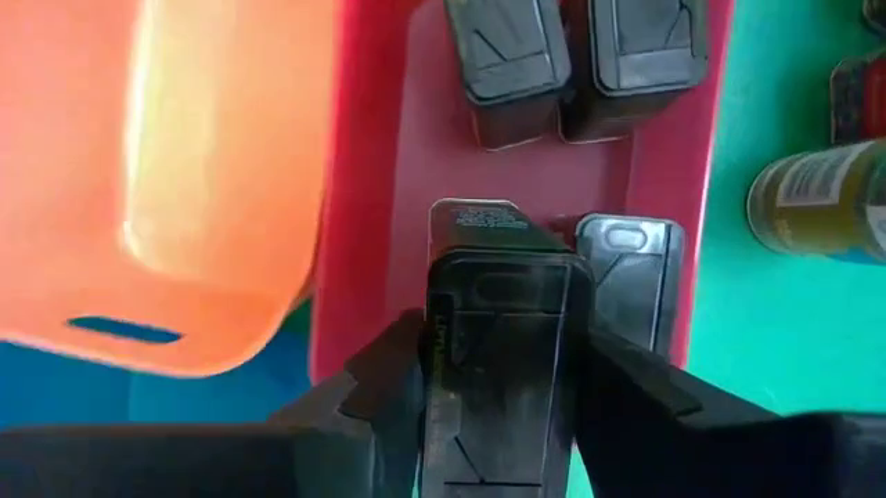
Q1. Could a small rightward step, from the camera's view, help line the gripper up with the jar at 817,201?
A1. yes

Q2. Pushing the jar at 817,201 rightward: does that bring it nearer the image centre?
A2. no

